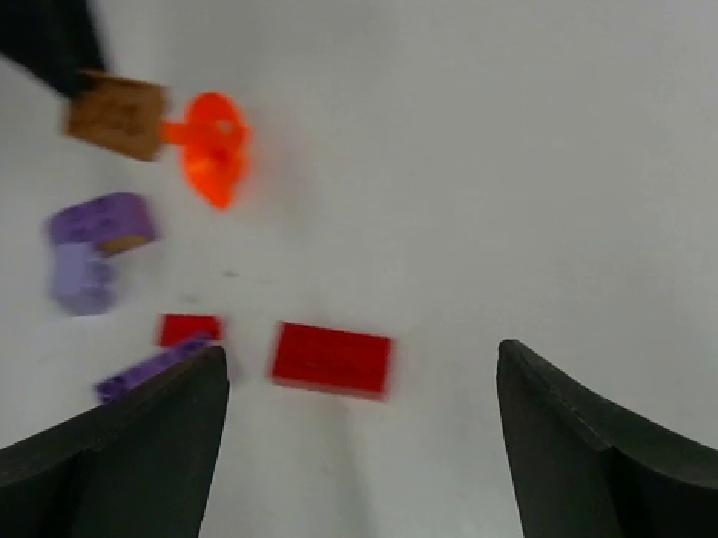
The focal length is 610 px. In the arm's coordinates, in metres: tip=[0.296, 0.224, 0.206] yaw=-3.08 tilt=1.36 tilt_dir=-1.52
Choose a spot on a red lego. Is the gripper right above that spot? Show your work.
Red lego: at (335, 360)
Spot straight below the gripper: (358, 485)
Gap right in the picture ≈ -0.013 m
Gap up in the picture ≈ 0.060 m
Picture right, in the arm's axes = (cos(yaw), sin(yaw)) = (cos(-3.08), sin(-3.08)) = (-0.998, -0.062)
Picture up, in the arm's axes = (-sin(yaw), cos(yaw)) = (0.062, -0.998)
Move = gap right · picture right + gap up · picture up = -0.013 · (-0.998, -0.062) + 0.060 · (0.062, -0.998) = (0.017, -0.059) m
Goal = tip + move = (0.296, 0.224) + (0.017, -0.059) = (0.313, 0.165) m
Distance to move = √(0.017² + (-0.059)²) = 0.061 m
Lined up (within 0.02 m)? 0.061 ≥ 0.02, so no
